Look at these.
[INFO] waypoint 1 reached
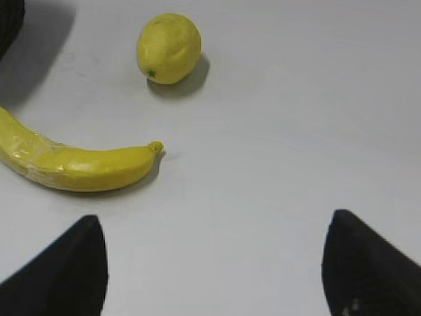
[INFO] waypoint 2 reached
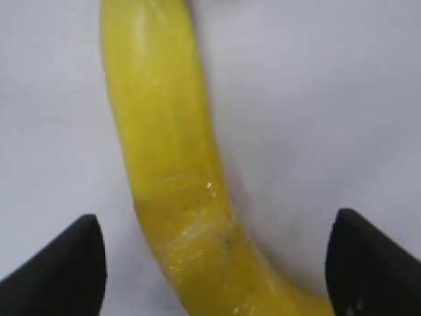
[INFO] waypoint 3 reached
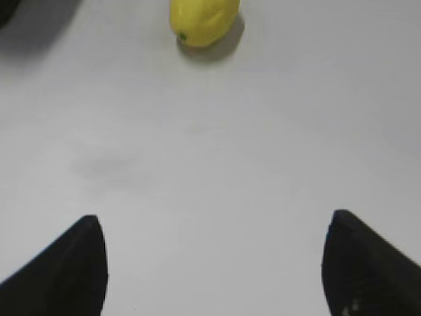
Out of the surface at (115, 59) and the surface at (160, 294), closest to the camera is the surface at (160, 294).
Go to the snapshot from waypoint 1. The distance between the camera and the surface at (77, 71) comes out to 47.7 centimeters.
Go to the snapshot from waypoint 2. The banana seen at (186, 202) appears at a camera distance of 13.4 centimeters.
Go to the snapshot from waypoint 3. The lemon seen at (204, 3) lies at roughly 39.0 centimeters from the camera.
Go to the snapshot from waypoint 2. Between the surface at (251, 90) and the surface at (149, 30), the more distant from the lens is the surface at (251, 90).
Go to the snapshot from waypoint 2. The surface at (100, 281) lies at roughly 11.8 centimeters from the camera.
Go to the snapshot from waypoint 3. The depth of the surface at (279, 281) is 35.3 centimeters.
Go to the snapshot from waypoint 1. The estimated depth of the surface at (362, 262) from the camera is 9.5 centimeters.
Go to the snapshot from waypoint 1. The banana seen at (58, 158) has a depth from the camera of 37.7 centimeters.
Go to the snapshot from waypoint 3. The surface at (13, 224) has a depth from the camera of 36.4 centimeters.
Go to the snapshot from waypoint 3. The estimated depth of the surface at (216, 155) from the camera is 39.5 centimeters.
